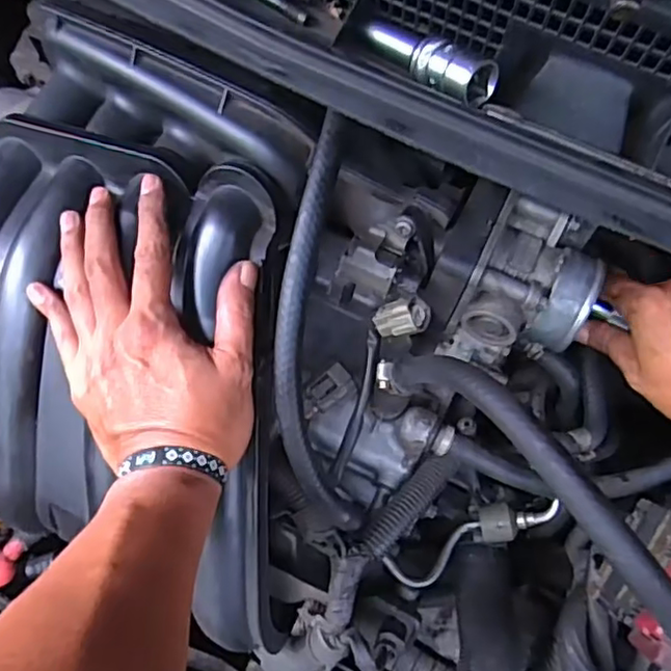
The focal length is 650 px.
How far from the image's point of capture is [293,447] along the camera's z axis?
1.173ft

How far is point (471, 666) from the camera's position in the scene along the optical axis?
435mm

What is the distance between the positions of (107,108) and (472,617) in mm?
427

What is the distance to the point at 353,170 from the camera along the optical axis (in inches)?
14.90

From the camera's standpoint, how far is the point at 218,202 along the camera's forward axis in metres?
0.370

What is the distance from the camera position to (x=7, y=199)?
16.01 inches

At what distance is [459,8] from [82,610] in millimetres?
280

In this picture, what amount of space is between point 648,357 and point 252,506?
250 mm

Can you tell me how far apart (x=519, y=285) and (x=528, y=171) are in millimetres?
104

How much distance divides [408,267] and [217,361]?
0.119 m

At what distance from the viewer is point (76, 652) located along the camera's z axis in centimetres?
19.3

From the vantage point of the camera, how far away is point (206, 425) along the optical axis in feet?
1.088

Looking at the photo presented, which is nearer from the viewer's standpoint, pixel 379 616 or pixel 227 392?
pixel 227 392

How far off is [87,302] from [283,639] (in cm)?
26.2

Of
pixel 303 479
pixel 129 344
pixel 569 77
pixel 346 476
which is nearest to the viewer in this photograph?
pixel 569 77

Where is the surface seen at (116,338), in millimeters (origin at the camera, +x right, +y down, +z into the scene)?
(-115, 1, 341)

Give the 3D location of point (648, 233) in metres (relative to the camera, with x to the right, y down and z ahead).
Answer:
(0.122, -0.040, 0.252)

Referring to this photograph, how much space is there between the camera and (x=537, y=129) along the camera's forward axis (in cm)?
27.1

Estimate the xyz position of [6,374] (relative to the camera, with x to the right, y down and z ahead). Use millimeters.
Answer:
(-200, 24, 395)

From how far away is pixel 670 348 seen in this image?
1.218 ft

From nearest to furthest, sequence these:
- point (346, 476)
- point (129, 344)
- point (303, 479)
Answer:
point (129, 344) → point (303, 479) → point (346, 476)

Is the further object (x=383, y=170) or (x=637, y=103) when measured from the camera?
(x=383, y=170)

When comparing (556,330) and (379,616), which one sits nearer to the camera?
(556,330)
